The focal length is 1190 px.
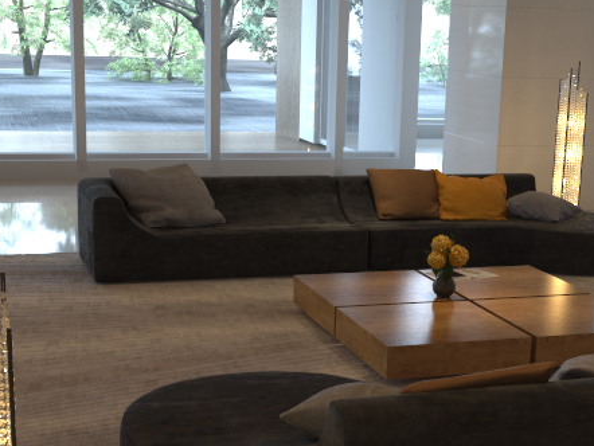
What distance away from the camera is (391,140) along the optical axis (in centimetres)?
1357

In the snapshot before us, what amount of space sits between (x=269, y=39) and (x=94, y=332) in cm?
684

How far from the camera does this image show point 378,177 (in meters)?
8.89

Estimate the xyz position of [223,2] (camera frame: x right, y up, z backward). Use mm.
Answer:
(-751, 2293, -12766)

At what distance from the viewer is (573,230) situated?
844cm

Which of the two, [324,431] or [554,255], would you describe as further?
[554,255]

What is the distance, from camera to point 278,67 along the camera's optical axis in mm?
13050

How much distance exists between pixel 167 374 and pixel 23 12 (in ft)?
23.5

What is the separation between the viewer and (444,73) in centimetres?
1778

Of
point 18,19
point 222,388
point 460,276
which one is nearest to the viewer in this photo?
point 222,388

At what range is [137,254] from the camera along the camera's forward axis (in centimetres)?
783

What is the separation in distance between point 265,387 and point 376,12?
9.07 metres

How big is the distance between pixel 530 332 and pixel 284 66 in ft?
24.5

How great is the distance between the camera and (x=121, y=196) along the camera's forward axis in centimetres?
840

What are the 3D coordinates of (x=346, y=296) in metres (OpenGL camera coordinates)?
(0.28, -0.42, -6.74)

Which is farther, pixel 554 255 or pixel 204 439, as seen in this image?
pixel 554 255

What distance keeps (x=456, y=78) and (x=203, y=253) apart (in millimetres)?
4780

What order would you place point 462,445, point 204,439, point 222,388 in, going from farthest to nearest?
point 222,388
point 204,439
point 462,445

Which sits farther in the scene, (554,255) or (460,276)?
(554,255)

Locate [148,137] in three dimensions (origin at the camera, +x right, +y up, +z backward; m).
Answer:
(-1.55, 0.88, -12.78)

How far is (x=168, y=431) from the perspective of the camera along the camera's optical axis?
14.0ft

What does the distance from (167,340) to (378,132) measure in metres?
7.34

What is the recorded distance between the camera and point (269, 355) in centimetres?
631
